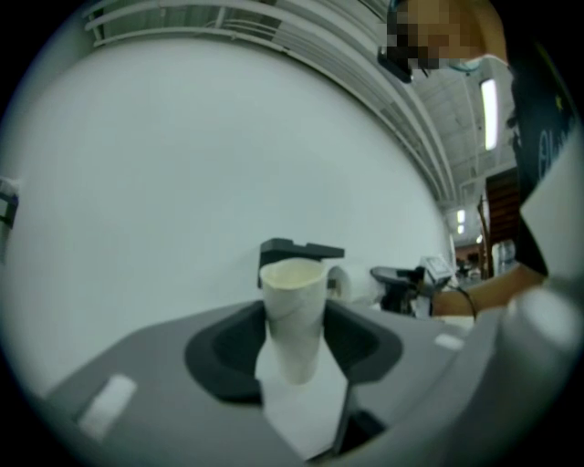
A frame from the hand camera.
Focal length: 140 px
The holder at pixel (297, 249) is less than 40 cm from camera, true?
Yes

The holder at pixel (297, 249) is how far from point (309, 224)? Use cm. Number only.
15.8

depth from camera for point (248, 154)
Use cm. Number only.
33.6

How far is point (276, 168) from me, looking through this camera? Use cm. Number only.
36.6

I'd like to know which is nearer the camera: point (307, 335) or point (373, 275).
point (307, 335)

